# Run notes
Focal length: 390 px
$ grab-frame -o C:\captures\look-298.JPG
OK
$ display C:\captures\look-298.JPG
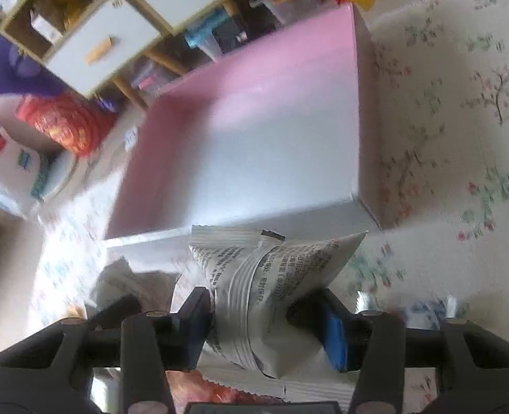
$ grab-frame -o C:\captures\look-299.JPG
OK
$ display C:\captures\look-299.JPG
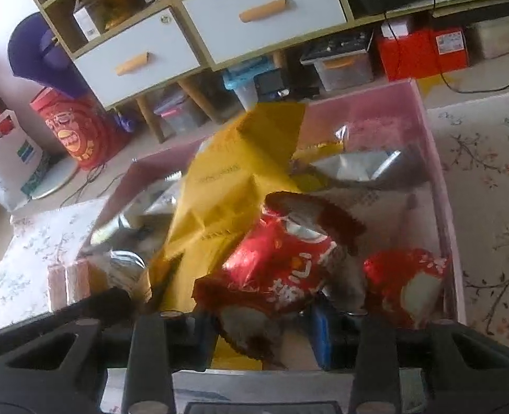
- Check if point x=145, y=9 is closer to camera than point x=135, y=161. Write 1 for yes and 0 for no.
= 0
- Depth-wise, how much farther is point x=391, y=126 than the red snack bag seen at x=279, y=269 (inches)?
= 4.7
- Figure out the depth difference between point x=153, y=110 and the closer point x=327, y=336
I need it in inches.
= 41.8
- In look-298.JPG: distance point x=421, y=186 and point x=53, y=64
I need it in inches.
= 45.4
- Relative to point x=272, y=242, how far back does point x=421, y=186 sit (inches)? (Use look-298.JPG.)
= 3.8
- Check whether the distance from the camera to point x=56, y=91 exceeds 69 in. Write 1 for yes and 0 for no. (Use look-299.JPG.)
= 0
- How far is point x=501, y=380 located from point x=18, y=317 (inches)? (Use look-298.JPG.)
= 63.7
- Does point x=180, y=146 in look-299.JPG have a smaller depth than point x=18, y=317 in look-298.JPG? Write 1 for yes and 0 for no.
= 1
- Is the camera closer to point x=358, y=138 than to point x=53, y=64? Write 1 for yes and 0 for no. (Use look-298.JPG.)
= 1
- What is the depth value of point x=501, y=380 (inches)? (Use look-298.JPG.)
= 2.2
